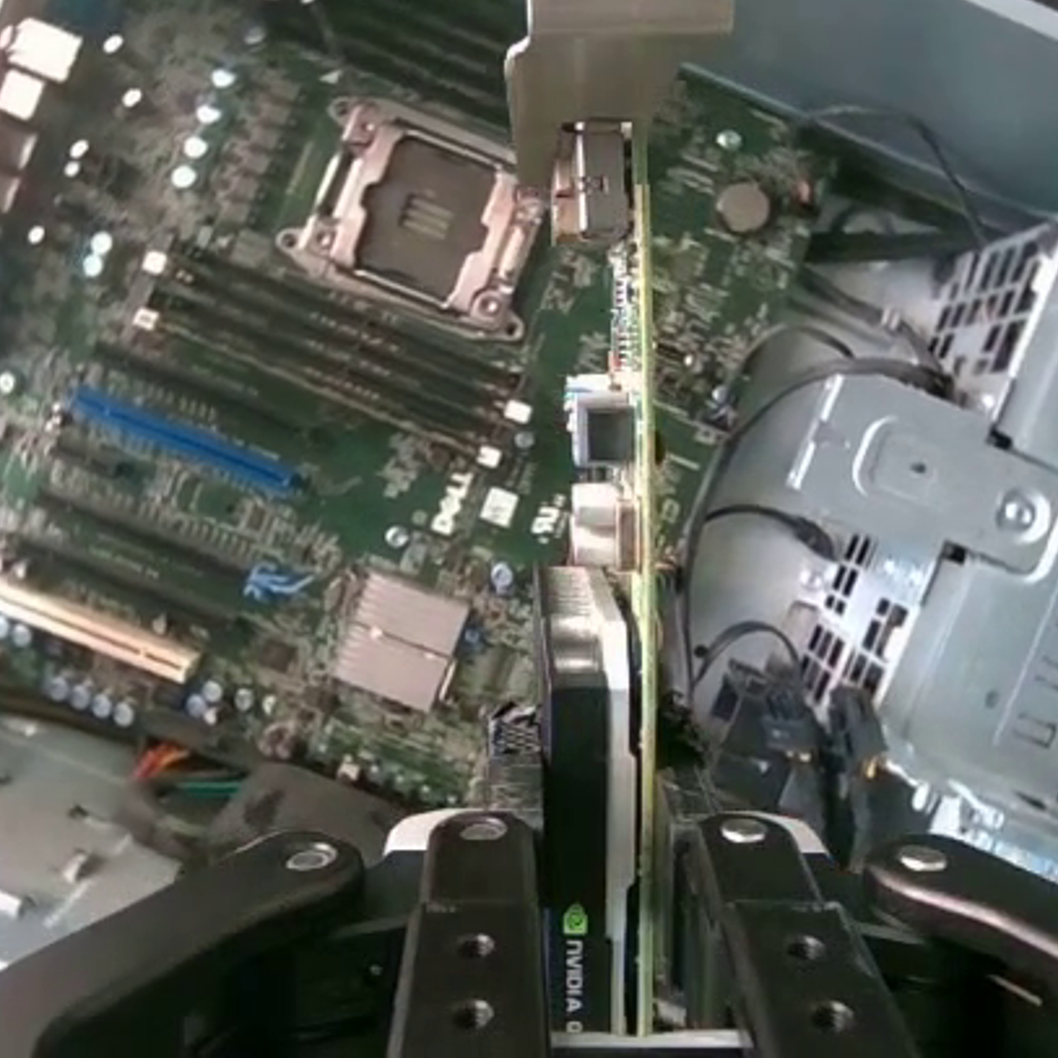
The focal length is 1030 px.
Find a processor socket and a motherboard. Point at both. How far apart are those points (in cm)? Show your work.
Processor socket: at (425, 224), depth ≈ 40.1 cm
Motherboard: at (256, 492), depth ≈ 40.4 cm
Gap in the image plane ≈ 12.5 cm
Depth gap = 40.4 - 40.1 = 0.3 cm
Total distance = √(gap in the image plane² + depth gap²) = √(12.5² + 0.3²) = 12.5 cm
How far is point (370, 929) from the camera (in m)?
0.10
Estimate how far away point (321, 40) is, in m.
0.40
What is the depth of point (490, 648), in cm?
40.8
